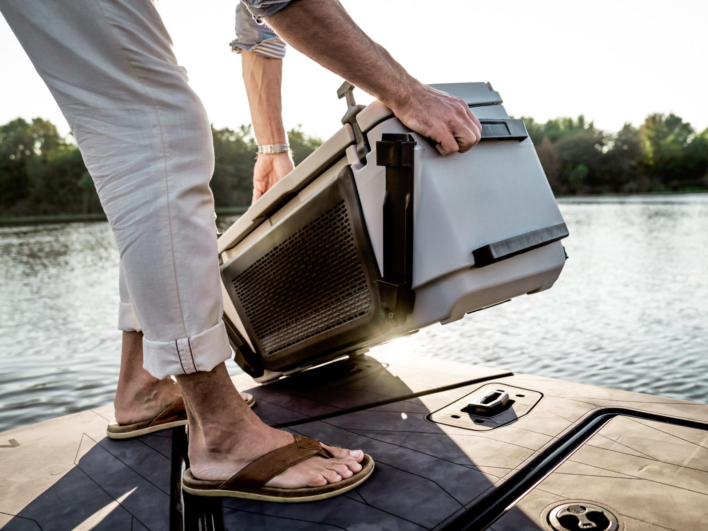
- the brown leather sandal at (271,469) camera depth: 38.2 inches
- the black rubber latch at (397,226) grip opening: 1.6 inches
- distance camera to the rolled pant cuff at (187,353): 37.1 inches
- the black rubber latch at (397,226) observed depth: 41.3 inches
